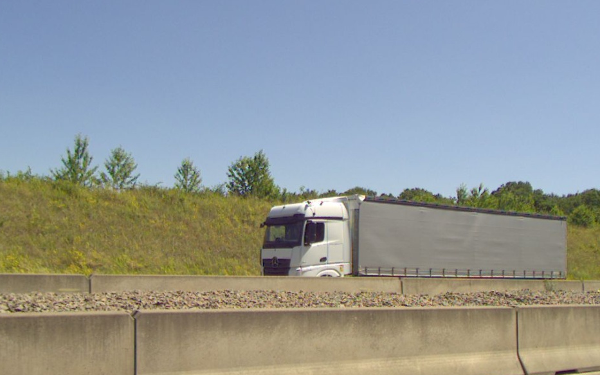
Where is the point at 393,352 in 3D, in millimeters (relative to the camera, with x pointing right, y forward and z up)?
(1200, 8184, -2050)

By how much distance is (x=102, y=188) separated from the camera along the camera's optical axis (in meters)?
35.4

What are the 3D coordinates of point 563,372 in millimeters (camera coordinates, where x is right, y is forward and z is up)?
(3971, 9843, -2719)

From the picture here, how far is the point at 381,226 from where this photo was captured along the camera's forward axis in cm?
2507

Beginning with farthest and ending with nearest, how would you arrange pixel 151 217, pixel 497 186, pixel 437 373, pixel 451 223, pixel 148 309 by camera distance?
1. pixel 497 186
2. pixel 151 217
3. pixel 451 223
4. pixel 437 373
5. pixel 148 309

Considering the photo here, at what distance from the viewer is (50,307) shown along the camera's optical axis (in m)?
6.95

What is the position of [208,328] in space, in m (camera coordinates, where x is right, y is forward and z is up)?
(-0.98, 6.64, -1.45)

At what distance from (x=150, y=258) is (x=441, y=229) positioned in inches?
558

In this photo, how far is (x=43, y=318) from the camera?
5.64m

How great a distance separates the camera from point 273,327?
7172 millimetres

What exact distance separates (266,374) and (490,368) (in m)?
3.75

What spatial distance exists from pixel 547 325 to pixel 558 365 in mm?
607

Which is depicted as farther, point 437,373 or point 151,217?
point 151,217

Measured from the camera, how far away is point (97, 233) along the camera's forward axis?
31.5 metres

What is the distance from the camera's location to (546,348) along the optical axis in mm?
10088

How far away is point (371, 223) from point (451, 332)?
52.0ft

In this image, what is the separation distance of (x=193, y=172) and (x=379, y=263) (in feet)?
68.9

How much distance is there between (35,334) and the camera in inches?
219

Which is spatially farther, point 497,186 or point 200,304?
point 497,186

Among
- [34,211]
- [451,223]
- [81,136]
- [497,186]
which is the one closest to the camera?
[451,223]

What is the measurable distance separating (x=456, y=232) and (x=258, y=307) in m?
21.7

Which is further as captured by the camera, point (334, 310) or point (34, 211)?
point (34, 211)

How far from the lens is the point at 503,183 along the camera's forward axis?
204 ft
